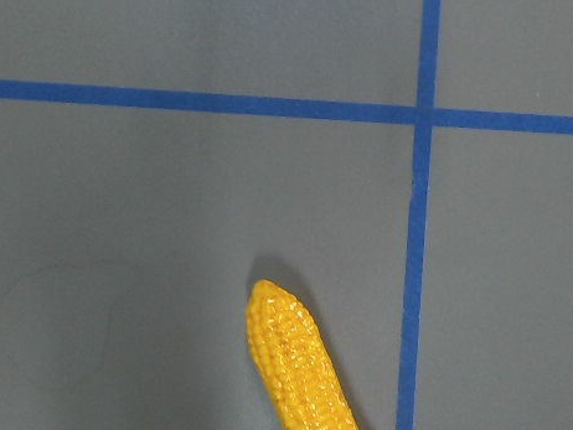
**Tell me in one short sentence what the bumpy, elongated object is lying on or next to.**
The yellow corn cob is lying on the gray surface, to the left of a blue line.

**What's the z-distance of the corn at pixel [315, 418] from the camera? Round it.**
11 inches

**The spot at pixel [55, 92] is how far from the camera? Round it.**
12 inches

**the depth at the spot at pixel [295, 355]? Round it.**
11 inches

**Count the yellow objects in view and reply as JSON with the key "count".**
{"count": 1}

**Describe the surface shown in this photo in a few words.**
Flat gray surface with crossing blue lines

